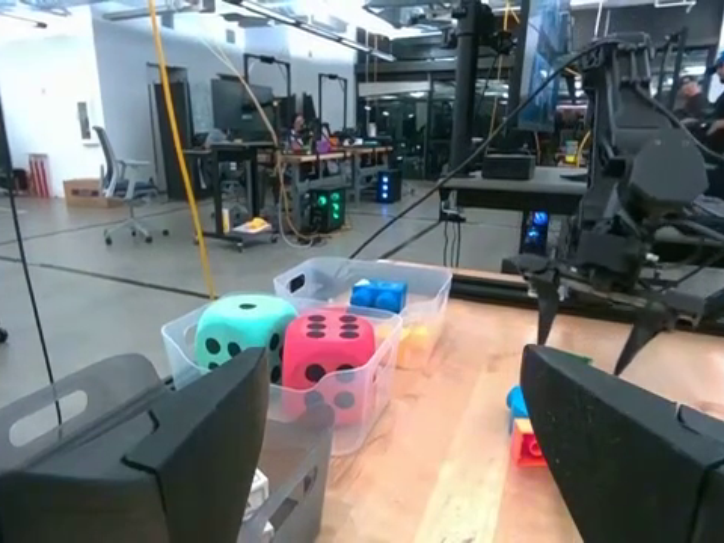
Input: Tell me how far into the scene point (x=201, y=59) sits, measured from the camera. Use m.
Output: Its depth is about 5.467 meters.
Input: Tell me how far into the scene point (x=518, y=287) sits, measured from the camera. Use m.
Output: Its depth is about 0.784 meters.
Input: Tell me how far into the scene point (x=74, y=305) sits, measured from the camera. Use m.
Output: Its depth is about 2.999 meters.
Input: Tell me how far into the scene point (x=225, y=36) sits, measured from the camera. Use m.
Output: Its depth is about 5.594 meters.
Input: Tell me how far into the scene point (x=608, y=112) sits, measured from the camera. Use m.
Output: Its depth is about 0.569 meters.
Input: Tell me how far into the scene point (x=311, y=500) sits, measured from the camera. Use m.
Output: Its depth is about 0.295 meters.
